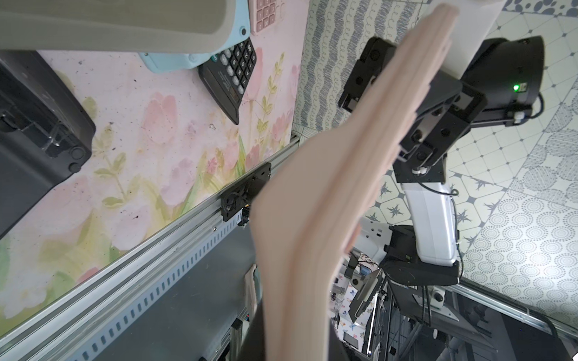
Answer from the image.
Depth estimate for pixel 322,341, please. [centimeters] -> ~6.5 centimeters
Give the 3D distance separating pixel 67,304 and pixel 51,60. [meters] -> ~0.259 meters
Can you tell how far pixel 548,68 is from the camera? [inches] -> ~19.7 inches
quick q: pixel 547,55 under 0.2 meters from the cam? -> No
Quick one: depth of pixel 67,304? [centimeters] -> ~28.9 centimeters
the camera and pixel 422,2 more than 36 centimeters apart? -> Yes
